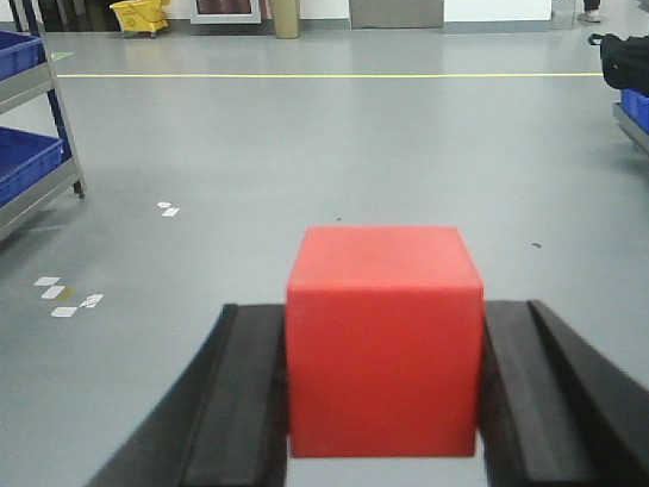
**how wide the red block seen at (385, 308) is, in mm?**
approximately 33mm

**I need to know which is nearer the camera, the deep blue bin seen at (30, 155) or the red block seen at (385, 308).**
the red block

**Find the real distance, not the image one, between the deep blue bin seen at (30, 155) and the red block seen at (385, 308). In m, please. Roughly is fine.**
approximately 2.48m

